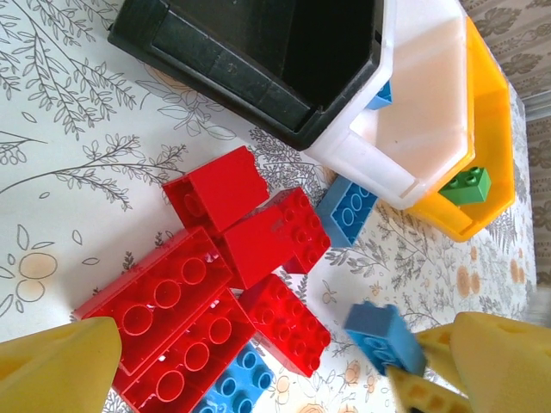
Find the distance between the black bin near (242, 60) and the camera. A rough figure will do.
Roughly 16 centimeters.
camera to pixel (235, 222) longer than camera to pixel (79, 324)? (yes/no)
Yes.
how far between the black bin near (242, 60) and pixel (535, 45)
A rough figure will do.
Roughly 72 centimeters.
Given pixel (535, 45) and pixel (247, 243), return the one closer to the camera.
Pixel (247, 243).
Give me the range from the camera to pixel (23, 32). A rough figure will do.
Roughly 14 centimeters.
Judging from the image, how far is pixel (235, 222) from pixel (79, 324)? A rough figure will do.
Roughly 9 centimeters.
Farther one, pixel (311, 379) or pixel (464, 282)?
Pixel (464, 282).
